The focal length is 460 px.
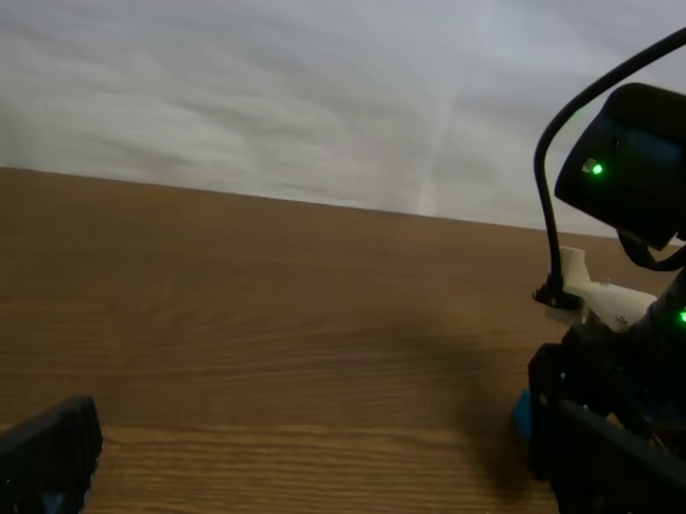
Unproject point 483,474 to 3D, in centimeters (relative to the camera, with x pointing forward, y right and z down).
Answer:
(31.4, 9.4, 14.6)

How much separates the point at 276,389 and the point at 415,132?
1.367ft

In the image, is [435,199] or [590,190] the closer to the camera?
[590,190]

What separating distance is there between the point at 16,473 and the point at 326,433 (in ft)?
0.86

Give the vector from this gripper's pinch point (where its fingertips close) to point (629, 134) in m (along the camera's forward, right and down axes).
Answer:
(0.110, 0.129, -0.089)

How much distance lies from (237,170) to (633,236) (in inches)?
19.32

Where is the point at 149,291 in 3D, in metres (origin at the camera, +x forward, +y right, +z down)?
(0.403, -0.173, 0.031)

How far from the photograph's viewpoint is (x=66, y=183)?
0.55 meters

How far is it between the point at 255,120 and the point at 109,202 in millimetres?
204

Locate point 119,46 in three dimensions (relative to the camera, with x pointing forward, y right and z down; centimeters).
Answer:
(51.1, -25.5, -24.0)

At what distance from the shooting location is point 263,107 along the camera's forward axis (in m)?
0.58

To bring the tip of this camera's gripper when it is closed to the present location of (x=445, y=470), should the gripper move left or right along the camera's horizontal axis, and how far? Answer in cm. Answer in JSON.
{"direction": "right", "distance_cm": 7.3}

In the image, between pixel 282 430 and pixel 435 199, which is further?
pixel 435 199

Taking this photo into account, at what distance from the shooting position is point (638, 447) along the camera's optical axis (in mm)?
77

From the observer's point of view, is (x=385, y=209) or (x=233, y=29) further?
(x=385, y=209)

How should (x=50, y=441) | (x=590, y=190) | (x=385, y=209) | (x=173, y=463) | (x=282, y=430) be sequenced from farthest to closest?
(x=385, y=209) > (x=282, y=430) > (x=173, y=463) > (x=590, y=190) > (x=50, y=441)

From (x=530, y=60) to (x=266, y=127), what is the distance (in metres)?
0.35

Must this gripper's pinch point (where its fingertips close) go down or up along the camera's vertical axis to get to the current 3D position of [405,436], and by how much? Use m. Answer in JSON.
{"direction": "down", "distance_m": 0.090}

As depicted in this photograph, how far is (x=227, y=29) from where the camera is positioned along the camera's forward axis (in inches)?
20.62

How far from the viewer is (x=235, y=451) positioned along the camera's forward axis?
0.29 meters

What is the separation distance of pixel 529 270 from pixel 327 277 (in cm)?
27.8

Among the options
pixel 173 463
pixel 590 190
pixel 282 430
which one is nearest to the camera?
pixel 590 190

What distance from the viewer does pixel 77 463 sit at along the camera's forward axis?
3.49 inches

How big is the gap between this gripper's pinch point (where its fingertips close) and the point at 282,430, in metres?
0.23

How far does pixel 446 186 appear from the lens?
67.7cm

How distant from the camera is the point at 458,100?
2.015 feet

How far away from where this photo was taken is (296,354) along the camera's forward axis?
14.79 inches
